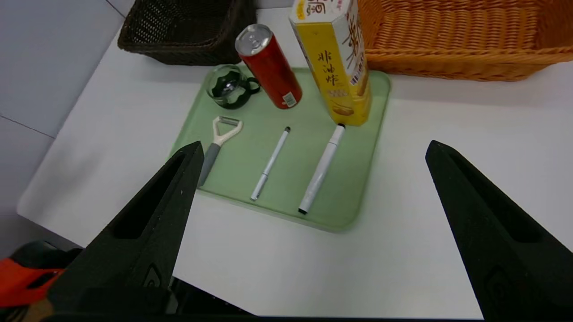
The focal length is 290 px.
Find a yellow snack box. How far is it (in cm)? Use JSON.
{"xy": [325, 19], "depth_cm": 26.3}
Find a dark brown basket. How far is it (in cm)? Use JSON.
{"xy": [181, 31], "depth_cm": 68.9}
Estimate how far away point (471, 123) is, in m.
0.411
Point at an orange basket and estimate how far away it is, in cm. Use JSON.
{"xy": [454, 39], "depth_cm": 43.9}
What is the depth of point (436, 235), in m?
0.368
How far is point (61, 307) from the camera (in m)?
0.061
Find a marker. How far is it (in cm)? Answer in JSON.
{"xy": [313, 188], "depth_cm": 43.3}
